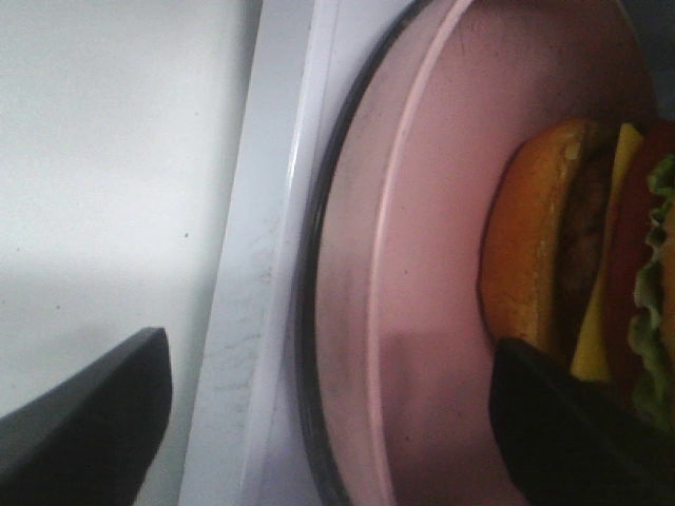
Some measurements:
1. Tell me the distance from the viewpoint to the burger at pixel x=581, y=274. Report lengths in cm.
15.8 centimeters
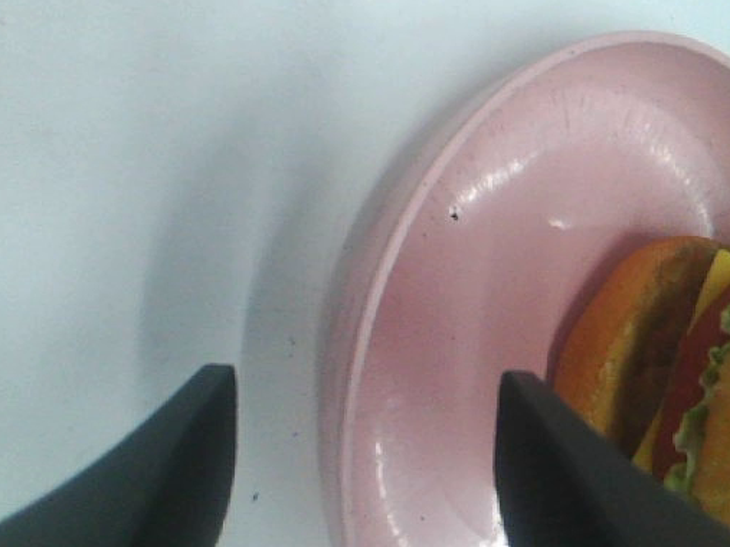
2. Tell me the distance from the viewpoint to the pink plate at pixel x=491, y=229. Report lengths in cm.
19.6 centimeters
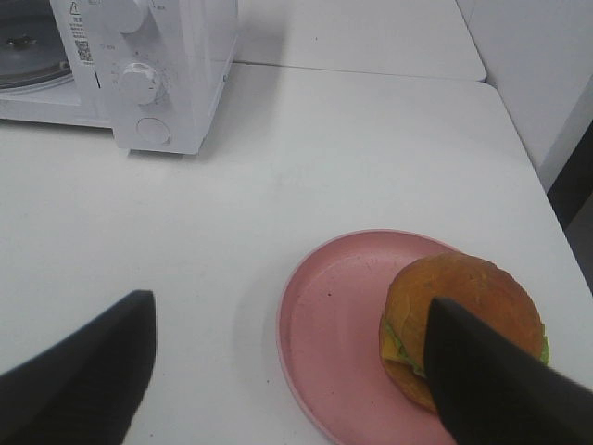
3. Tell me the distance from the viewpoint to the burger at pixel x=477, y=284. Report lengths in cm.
28.9 centimeters
